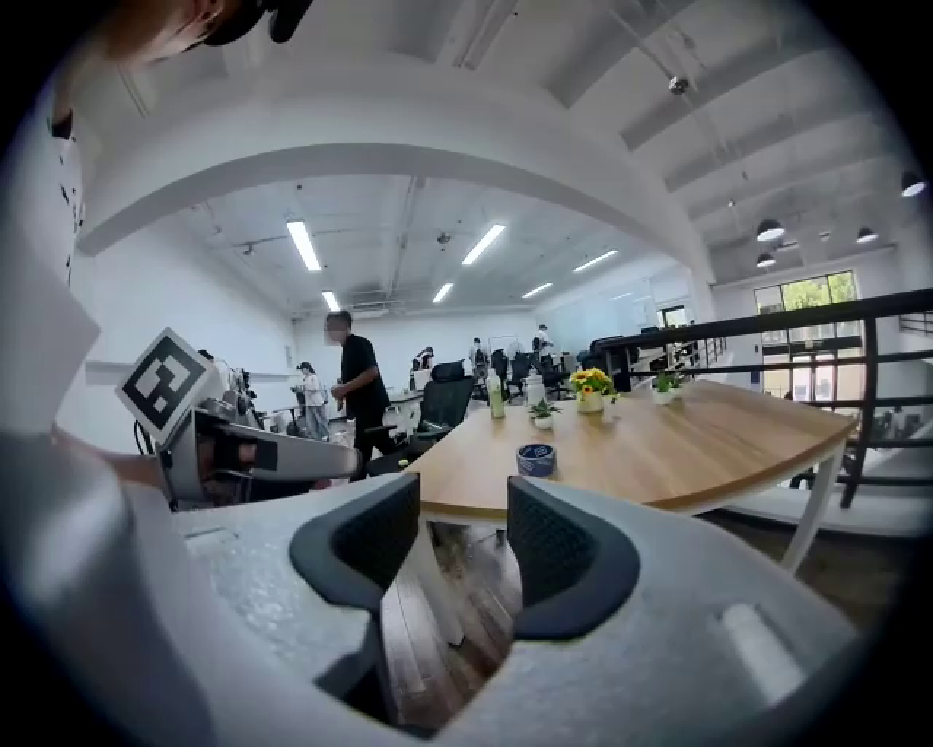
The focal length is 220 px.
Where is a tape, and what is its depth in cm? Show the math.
Pixel: (538, 460)
Edges: (516, 461), (556, 461)
Apparent span = 556 - 516 = 40 px
Real span: about 8.4 cm
Depth = focal length * real span / apparent span = 220 * 8.4 / 40 = 46.2 cm
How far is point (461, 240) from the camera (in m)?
3.866
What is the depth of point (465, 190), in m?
2.623
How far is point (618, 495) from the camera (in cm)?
30.4
